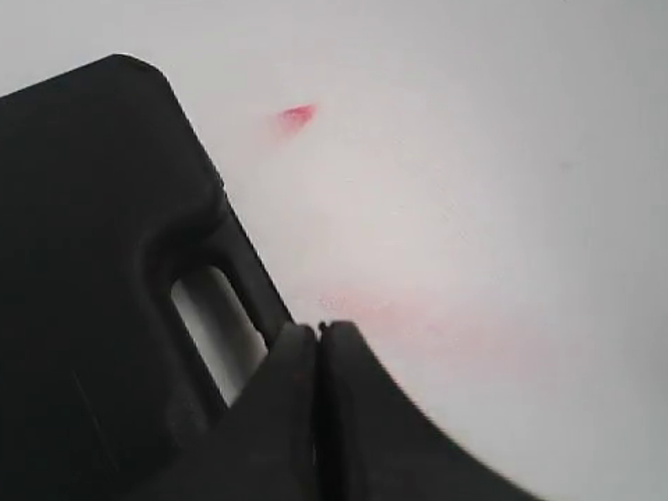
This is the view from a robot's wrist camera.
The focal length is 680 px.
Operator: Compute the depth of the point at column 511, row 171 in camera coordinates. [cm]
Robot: 34.5 cm
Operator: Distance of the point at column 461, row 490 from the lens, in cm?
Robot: 6.8 cm
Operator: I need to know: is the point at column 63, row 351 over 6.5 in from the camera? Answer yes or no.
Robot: yes
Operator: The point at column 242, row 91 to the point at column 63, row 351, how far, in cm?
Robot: 16.4 cm
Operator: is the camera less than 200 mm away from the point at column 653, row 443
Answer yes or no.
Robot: no
